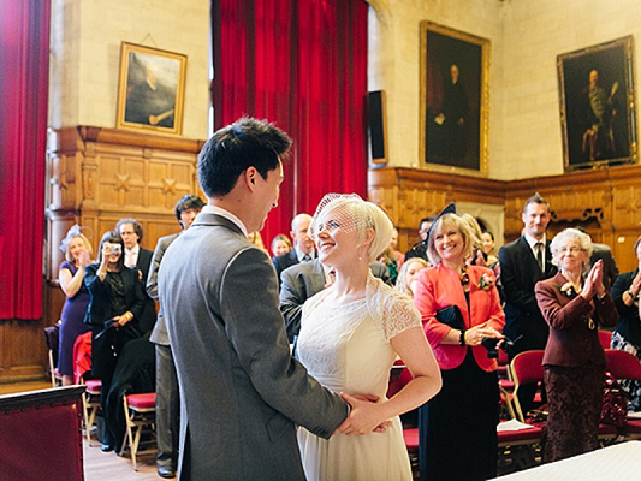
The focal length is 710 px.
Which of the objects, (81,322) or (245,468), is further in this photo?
(81,322)

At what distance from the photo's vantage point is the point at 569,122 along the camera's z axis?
13.2 meters

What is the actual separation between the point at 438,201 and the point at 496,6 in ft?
14.6

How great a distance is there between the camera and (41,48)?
30.2 ft

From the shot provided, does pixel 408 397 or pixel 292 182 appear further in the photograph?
pixel 292 182

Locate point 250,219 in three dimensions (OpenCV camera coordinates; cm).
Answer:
(-19, -6, 200)

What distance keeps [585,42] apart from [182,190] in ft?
26.3

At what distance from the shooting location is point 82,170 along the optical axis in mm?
9338

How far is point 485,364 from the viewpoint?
3.79 m

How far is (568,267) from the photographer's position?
14.3 ft

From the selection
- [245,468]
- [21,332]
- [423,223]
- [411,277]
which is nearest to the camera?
[245,468]

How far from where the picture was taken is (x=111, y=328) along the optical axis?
577 cm

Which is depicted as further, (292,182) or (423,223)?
(292,182)

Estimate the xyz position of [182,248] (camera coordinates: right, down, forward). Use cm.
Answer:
(-38, 2, 198)

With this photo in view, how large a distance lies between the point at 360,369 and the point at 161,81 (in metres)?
8.49

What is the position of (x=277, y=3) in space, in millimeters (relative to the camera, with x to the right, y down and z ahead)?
(-712, -3912, 11772)

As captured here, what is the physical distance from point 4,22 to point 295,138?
4699mm

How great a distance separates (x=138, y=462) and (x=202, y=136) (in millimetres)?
6064

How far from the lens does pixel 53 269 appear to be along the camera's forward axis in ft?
30.4

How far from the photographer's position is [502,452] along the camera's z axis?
170 inches

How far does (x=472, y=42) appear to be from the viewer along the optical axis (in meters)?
13.8

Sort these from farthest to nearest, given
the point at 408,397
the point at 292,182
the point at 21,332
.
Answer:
the point at 292,182
the point at 21,332
the point at 408,397

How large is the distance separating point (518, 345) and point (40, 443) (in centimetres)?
434
